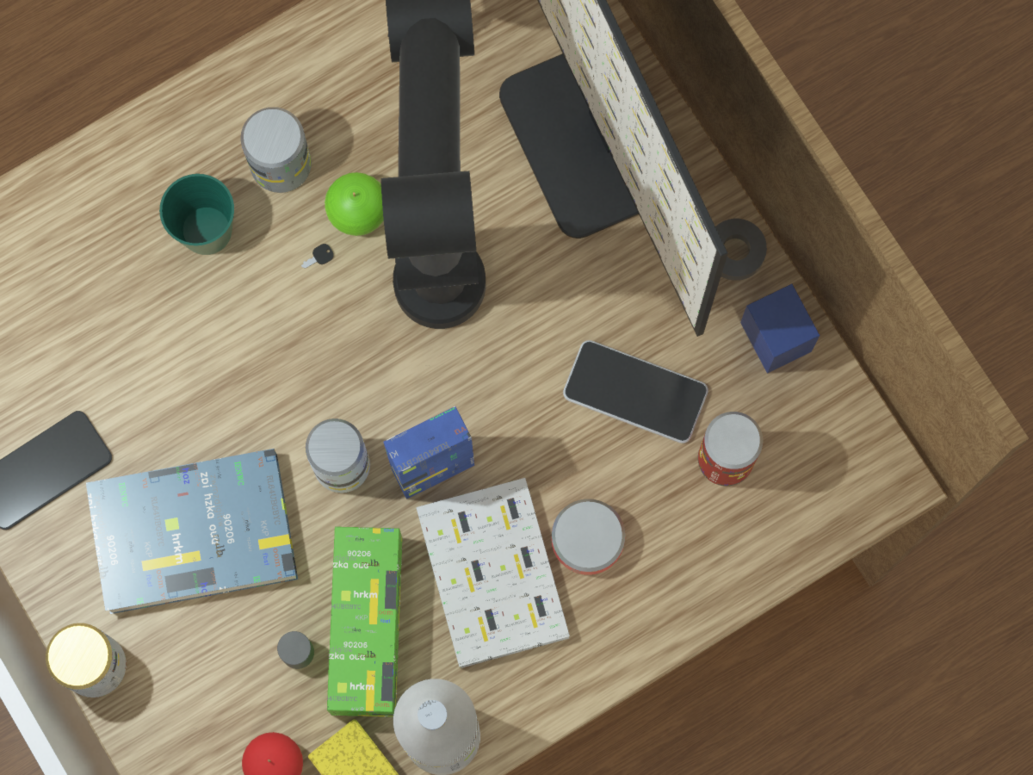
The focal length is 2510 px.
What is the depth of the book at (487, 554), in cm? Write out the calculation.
Actual size ≈ 19.2 cm
Edge pixels: (471, 493), (514, 652)
Size in pixels = sqrt((514 - 471)^2 + (652 - 493)^2) = 165 px
Distance from the camera = focal length * actual size / size in pixels = 2510 * 19.2 / 165 = 292.1 cm
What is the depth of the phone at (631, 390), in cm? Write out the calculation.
Actual size ≈ 15.8 cm
Edge pixels: (572, 368), (698, 415)
Size in pixels = sqrt((698 - 572)^2 + (415 - 368)^2) = 134 px
Distance from the camera = focal length * actual size / size in pixels = 2510 * 15.8 / 134 = 296.0 cm
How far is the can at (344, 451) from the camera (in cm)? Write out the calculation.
Actual size ≈ 6.4 cm
Edge pixels: (313, 468), (363, 442)
Size in pixels = sqrt((363 - 313)^2 + (468 - 442)^2) = 56 px
Distance from the camera = focal length * actual size / size in pixels = 2510 * 6.4 / 56 = 286.9 cm
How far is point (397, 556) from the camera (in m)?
2.85
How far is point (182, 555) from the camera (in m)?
2.89
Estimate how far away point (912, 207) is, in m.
3.82
